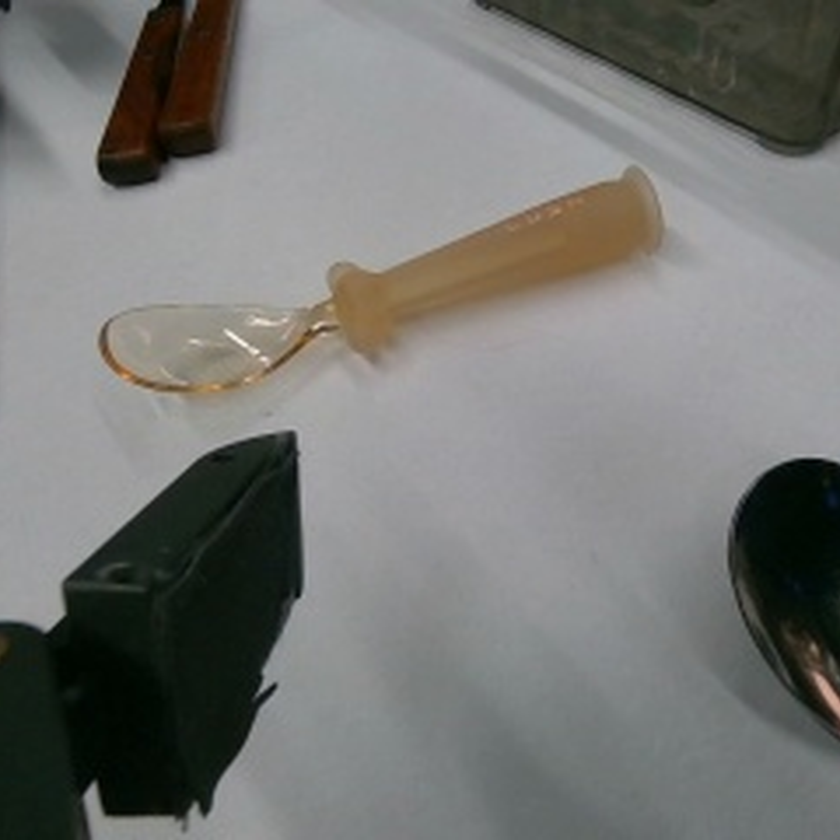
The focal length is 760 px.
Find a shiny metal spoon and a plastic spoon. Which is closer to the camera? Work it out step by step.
Shiny metal spoon: at (838, 670), depth: about 11.0 cm
Plastic spoon: at (176, 348), depth: about 18.3 cm
Compare the depths: 11.0 < 18.3
Closer to the camera: shiny metal spoon
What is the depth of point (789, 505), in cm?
12.3
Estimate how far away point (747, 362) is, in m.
0.166
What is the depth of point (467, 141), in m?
0.225
